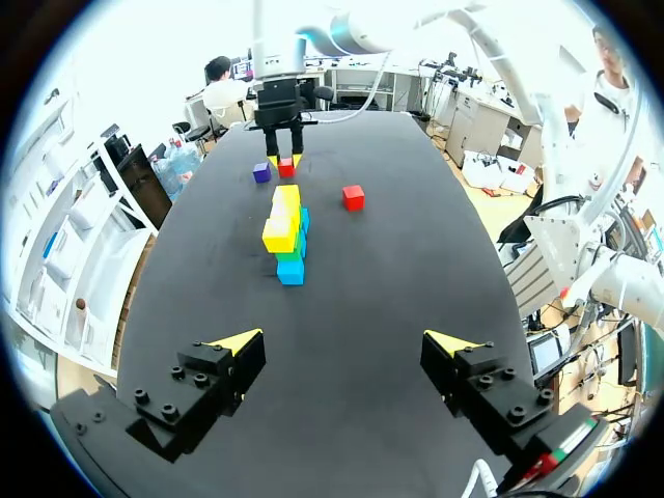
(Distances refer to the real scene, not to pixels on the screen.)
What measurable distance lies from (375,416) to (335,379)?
0.217 ft

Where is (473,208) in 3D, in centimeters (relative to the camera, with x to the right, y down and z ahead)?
(27.3, -9.6, 38.8)

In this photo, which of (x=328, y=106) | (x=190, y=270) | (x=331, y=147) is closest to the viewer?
(x=190, y=270)

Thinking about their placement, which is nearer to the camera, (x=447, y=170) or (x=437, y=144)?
(x=447, y=170)

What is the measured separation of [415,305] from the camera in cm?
27.7

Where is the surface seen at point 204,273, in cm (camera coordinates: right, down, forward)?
(-22.4, 3.1, 30.6)

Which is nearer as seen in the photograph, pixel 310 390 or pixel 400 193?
pixel 310 390

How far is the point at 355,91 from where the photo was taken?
6.977 feet

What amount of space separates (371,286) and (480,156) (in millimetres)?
2050

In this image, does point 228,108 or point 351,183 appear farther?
point 228,108

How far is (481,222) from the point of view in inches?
14.37

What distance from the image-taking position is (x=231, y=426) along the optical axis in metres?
0.18

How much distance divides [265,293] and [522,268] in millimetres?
697

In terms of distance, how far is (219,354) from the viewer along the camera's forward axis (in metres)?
0.07

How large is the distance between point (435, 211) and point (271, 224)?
0.966 feet

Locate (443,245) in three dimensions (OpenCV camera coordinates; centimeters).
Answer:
(16.8, -1.5, 33.4)

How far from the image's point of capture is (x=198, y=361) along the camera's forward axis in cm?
6.1

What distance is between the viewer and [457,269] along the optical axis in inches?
12.10

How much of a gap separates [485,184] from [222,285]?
2.10 m

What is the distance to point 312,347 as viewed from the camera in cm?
24.9

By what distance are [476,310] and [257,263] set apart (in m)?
0.34

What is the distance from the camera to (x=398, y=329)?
26.0 cm

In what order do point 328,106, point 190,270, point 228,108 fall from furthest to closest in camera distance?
point 328,106 > point 228,108 > point 190,270
